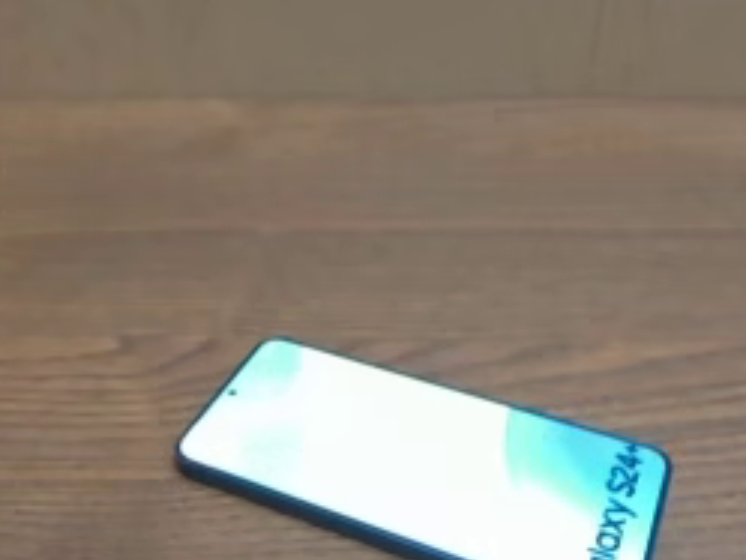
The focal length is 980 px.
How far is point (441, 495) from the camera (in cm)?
31.4
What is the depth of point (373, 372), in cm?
36.6
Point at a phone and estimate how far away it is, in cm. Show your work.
Position in the image: (471, 483)
Endpoints: (212, 399), (652, 545)
Span in the image = √((652 - 212)² + (545 - 399)²) = 464 px
Actual span ≈ 15.5 cm
Depth = focal length × actual span / span in the image = 980 × 15.5 / 464 = 32.7 cm
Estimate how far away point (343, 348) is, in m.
0.399
